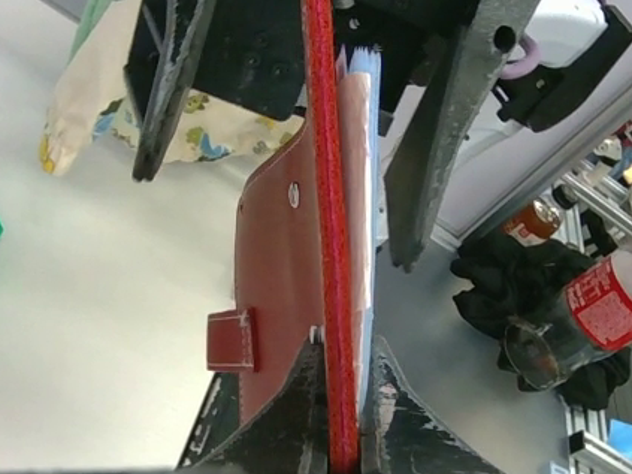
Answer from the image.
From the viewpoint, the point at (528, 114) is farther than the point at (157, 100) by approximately 37.4cm.
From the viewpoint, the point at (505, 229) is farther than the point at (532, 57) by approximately 51.8cm.
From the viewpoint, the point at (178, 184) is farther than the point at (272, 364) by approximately 62.4cm.
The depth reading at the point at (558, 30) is 47.8cm.
